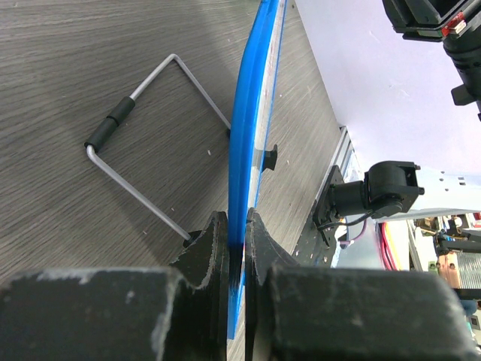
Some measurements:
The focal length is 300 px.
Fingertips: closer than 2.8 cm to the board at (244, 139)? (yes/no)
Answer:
no
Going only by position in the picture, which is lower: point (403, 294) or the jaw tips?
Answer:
point (403, 294)
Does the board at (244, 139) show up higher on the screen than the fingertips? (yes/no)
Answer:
yes
